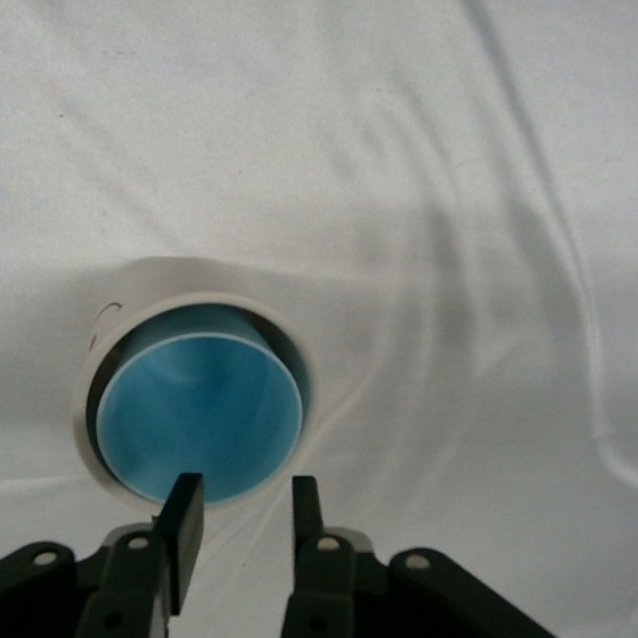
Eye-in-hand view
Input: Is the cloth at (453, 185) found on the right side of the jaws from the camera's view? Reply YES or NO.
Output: YES
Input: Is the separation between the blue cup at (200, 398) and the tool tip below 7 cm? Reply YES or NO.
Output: NO
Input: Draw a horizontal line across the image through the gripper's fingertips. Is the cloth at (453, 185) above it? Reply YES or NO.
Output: YES
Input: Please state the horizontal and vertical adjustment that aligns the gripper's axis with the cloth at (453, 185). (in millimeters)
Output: 108 to the right, 129 up
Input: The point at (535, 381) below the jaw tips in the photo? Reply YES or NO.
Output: NO
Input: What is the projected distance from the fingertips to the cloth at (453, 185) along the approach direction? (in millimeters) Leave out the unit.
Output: 137
